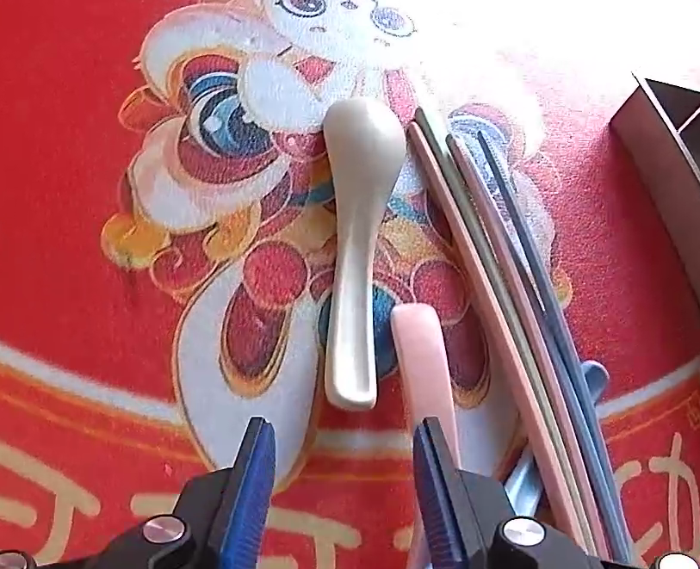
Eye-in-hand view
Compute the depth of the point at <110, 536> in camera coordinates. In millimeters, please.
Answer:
139 mm
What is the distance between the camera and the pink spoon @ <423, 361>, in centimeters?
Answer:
17.4 cm
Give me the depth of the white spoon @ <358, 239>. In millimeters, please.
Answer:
199 mm
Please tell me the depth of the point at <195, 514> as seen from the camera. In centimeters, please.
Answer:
8.5 cm
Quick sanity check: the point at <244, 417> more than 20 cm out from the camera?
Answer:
No
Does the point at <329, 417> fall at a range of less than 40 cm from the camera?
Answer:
Yes
